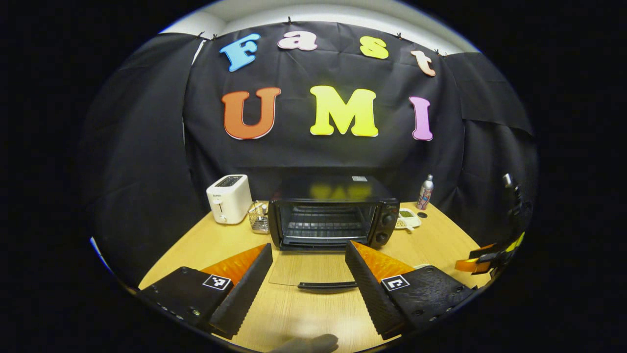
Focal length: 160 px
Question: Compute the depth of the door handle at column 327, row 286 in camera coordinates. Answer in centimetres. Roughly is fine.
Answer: 27 cm

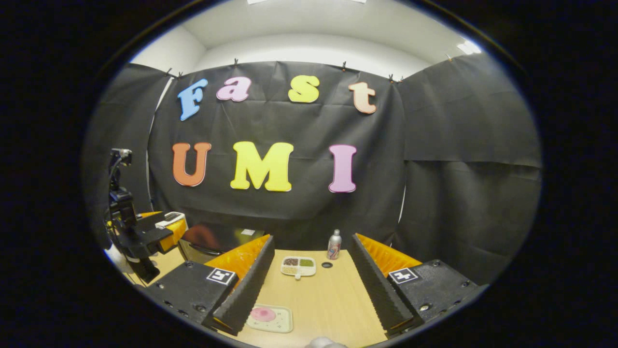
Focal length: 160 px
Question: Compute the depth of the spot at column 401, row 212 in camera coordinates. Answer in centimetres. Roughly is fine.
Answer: 88 cm

